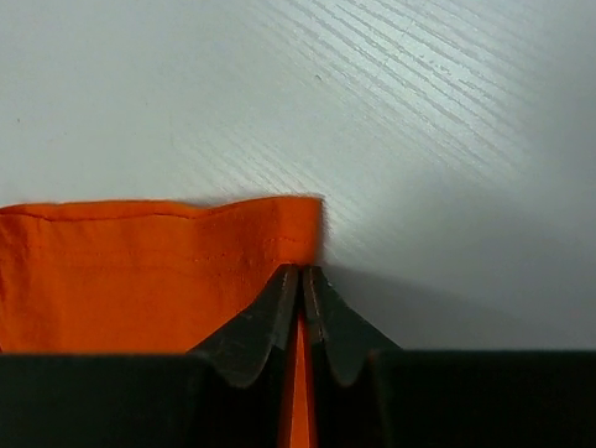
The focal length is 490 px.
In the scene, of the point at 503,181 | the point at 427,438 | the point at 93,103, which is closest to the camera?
the point at 427,438

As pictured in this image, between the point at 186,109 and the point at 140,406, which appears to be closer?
the point at 140,406

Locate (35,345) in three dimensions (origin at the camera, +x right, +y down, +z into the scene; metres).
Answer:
(-0.112, 0.052, 0.207)

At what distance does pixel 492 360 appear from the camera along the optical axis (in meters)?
0.033

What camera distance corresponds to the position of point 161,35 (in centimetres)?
15.6

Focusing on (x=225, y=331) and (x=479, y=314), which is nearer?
(x=225, y=331)

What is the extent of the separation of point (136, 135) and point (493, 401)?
160mm

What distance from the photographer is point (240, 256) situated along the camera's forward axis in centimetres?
15.6

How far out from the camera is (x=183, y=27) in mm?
152

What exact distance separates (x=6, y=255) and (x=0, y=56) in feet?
0.267

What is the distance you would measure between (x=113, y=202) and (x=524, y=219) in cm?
13.8

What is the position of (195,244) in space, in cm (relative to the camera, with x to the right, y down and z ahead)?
(-3.4, 0.7, 16.3)

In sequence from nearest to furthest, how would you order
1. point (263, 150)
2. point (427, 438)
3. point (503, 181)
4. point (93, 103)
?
1. point (427, 438)
2. point (503, 181)
3. point (263, 150)
4. point (93, 103)

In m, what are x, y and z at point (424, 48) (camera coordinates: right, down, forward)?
(0.032, -0.044, 0.121)

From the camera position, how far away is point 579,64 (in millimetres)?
107

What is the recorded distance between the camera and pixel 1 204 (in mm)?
212

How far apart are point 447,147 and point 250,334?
0.071 m

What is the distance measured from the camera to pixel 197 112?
156mm

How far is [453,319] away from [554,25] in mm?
77

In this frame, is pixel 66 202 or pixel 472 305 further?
pixel 66 202

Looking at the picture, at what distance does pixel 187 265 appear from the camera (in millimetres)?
167

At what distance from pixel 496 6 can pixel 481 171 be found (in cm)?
3.9

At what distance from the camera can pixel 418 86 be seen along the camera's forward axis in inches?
4.88
